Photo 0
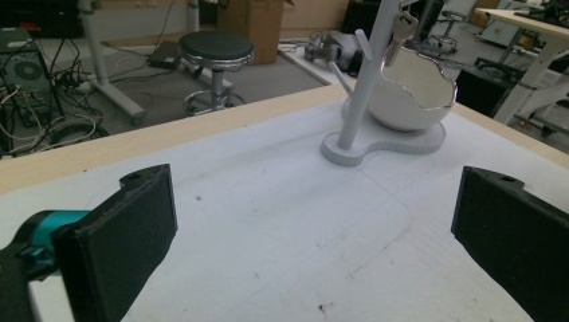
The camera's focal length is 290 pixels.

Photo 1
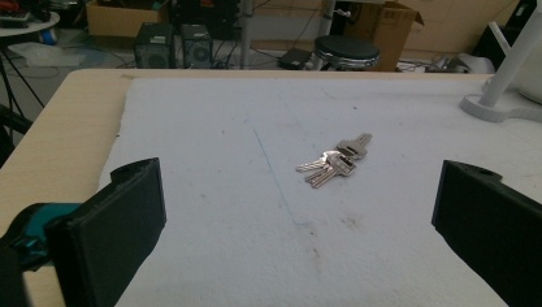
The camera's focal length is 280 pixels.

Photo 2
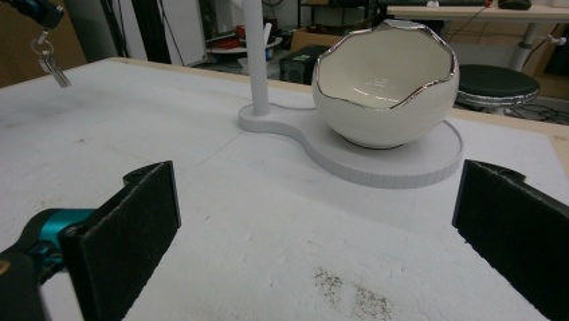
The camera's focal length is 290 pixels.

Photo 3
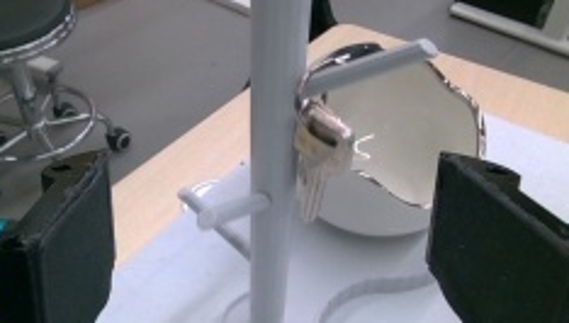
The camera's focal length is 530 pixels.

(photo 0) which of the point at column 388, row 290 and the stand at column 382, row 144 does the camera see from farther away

the stand at column 382, row 144

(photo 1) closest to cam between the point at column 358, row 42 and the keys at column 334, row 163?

the keys at column 334, row 163

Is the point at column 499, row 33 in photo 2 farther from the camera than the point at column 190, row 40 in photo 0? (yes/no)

yes

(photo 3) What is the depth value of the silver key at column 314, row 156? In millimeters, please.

200 millimeters

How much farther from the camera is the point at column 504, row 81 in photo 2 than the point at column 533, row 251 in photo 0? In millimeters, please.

942 millimeters

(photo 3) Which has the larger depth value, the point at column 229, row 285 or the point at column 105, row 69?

the point at column 105, row 69

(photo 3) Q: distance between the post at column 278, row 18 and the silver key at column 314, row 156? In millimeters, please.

55 millimeters

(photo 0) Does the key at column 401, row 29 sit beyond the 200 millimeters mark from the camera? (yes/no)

yes

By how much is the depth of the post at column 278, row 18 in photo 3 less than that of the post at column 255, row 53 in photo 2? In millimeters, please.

149 millimeters

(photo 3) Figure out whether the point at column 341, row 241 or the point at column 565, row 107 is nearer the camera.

the point at column 341, row 241

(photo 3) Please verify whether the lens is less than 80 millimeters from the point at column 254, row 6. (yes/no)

no

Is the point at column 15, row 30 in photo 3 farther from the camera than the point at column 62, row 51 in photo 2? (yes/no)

no

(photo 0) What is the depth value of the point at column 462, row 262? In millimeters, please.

282 millimeters

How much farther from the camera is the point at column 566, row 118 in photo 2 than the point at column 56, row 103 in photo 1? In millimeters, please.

1514 millimeters

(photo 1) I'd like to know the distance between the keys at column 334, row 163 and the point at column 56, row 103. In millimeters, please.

316 millimeters

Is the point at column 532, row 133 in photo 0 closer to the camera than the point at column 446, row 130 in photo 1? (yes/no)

no

